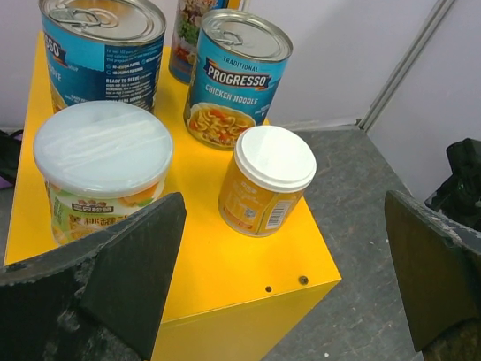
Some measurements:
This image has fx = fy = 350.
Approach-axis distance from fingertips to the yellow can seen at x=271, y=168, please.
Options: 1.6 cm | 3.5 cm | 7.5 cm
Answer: 7.5 cm
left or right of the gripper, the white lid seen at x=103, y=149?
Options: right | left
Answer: left
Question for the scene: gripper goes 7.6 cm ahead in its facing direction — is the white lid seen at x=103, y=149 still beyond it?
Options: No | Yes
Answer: No
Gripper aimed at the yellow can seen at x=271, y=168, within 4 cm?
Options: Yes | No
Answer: No
